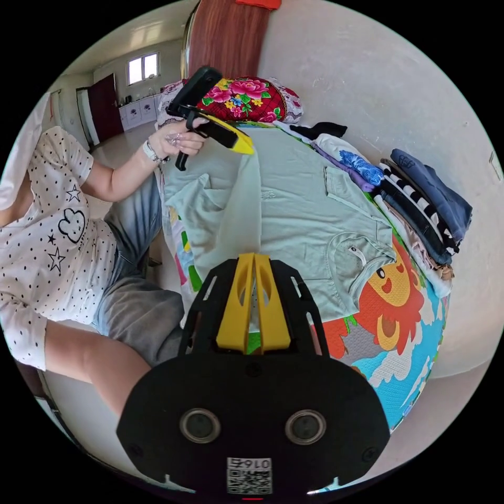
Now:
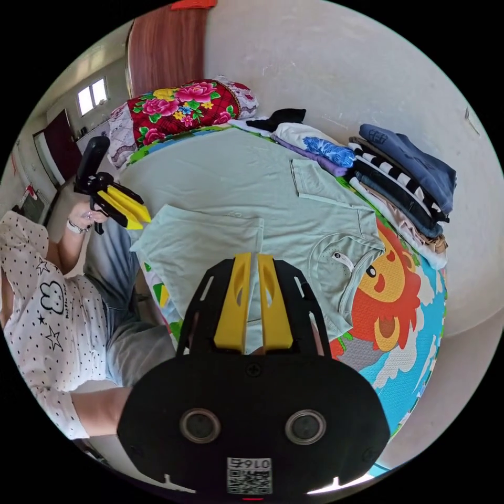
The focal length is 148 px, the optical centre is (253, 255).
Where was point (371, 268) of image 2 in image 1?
[381, 270]
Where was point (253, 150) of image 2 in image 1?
[293, 150]
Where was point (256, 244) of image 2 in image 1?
[285, 221]
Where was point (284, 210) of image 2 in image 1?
[313, 202]
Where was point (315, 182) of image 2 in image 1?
[344, 189]
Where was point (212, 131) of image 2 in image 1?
[257, 126]
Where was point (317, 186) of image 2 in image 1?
[344, 193]
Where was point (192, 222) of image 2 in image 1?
[231, 190]
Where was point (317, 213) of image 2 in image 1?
[341, 213]
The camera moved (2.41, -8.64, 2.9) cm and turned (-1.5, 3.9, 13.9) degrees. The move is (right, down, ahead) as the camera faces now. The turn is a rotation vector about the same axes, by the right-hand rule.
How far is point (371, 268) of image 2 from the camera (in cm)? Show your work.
Same point in image 1: (381, 270)
Lens distortion: too large to triangulate
Depth ~ 32.0 cm
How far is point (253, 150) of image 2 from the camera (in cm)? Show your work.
Same point in image 1: (293, 150)
Lens distortion: too large to triangulate
Depth ~ 60.7 cm
